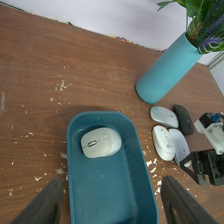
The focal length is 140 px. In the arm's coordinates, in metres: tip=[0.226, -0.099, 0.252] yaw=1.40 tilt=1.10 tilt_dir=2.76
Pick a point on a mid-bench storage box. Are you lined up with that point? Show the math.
Mid-bench storage box: at (103, 189)
Going straight down, the gripper lands at: (67, 196)
Gap right in the picture: about 0.082 m
Gap up in the picture: about 0.016 m
Picture right, in the arm's axes = (cos(yaw), sin(yaw)) = (cos(1.40), sin(1.40)) = (0.170, 0.985)
Picture up, in the arm's axes = (-sin(yaw), cos(yaw)) = (-0.985, 0.170)
Move = gap right * picture right + gap up * picture up = 0.082 * (0.170, 0.985) + 0.016 * (-0.985, 0.170) = (-0.002, 0.083) m
Goal = tip + move = (0.226, -0.099) + (-0.002, 0.083) = (0.224, -0.016) m
Distance to move = sqrt((-0.002)^2 + 0.083^2) = 0.083 m
Lined up (within 0.02 m)? 0.083 >= 0.02, so no
